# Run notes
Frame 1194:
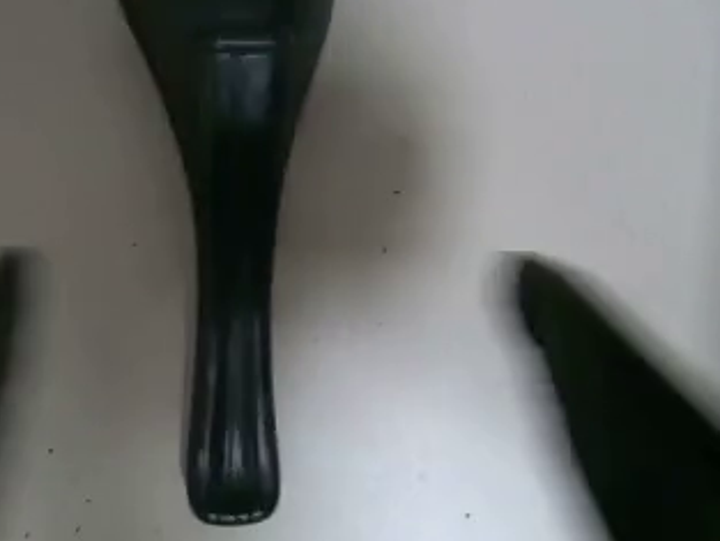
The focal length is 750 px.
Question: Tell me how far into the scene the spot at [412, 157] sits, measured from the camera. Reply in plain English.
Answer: I'd say 20.5 cm.

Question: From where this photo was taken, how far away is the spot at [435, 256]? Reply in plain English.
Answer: I'd say 21.1 cm.

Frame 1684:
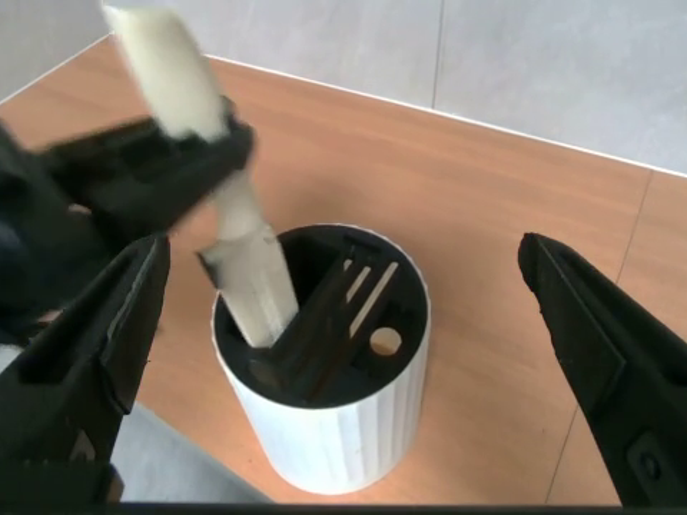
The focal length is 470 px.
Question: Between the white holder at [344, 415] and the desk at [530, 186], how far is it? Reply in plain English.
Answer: My estimate is 49.6 cm.

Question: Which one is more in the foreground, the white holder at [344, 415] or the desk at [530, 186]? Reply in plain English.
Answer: Going with the white holder.

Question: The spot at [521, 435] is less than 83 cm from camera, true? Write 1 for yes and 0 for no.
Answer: 1

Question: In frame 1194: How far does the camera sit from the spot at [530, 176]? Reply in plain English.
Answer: 21.3 cm or so.

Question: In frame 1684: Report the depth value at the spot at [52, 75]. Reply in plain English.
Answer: The camera is 96.2 cm from the spot at [52, 75].

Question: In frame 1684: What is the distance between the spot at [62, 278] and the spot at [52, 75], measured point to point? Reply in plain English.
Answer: Just about 102.1 cm.

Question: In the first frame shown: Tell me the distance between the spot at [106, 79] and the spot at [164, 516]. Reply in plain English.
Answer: My estimate is 12.1 cm.

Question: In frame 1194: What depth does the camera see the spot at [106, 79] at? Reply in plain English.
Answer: 18.6 cm or so.

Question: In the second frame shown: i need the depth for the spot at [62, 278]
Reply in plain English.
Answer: I'd say 17.9 cm.

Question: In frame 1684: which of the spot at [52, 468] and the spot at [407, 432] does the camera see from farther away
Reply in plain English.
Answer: The spot at [407, 432] is further.

